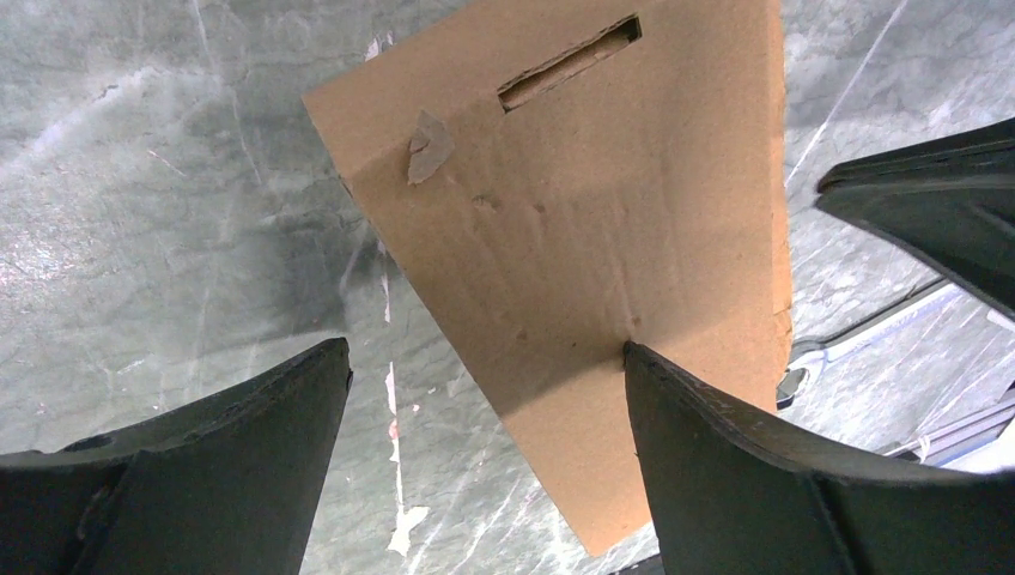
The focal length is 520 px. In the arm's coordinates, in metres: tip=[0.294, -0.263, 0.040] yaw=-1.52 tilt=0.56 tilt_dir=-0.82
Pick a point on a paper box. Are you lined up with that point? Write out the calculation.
Paper box: at (554, 137)
Where the gripper would land: (485, 351)
Error right in the picture ≈ 0.005 m
Error up in the picture ≈ 0.067 m
Picture right, in the arm's axes = (cos(yaw), sin(yaw)) = (cos(-1.52), sin(-1.52)) = (0.051, -0.999)
Picture up, in the arm's axes = (-sin(yaw), cos(yaw)) = (0.999, 0.051)
Move = error right × picture right + error up × picture up = 0.005 × (0.051, -0.999) + 0.067 × (0.999, 0.051) = (0.067, -0.002) m
Goal = tip + move = (0.294, -0.263) + (0.067, -0.002) = (0.361, -0.265) m
Length of the move = √(0.067² + (-0.002)²) = 0.067 m
Lined up (within 0.02 m)? 0.067 ≥ 0.02, so no
